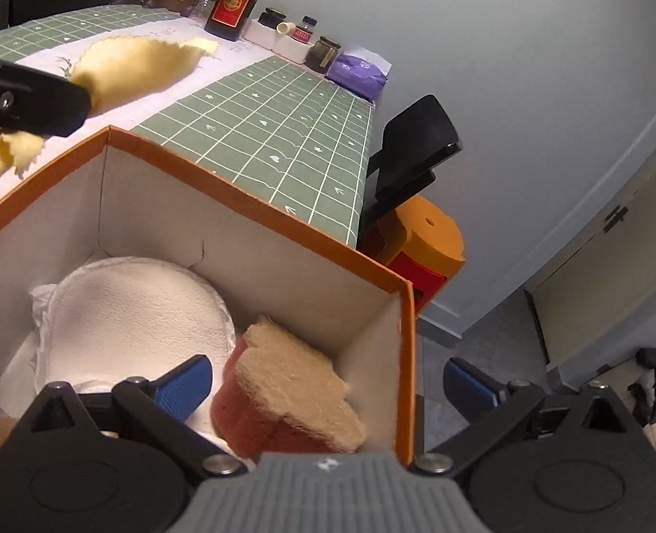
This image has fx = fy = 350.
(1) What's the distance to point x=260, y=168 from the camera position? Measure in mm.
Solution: 433 mm
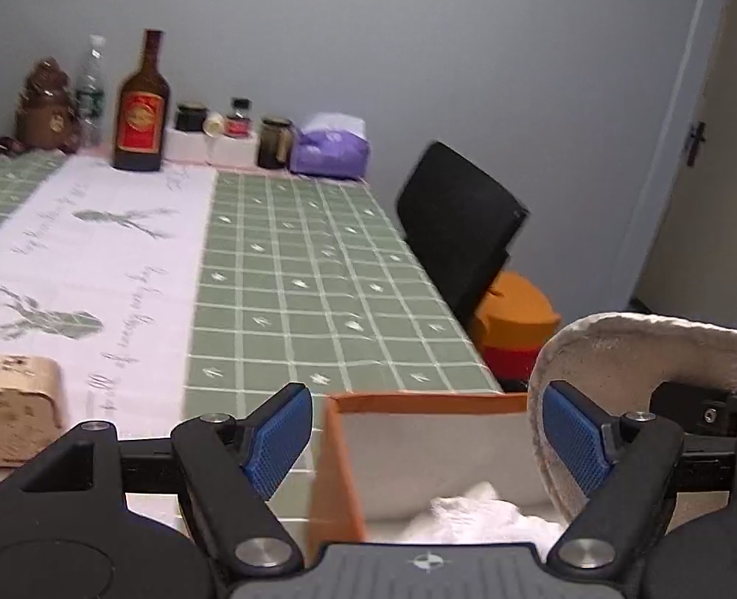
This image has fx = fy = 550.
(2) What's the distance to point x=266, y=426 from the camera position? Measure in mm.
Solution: 118 mm
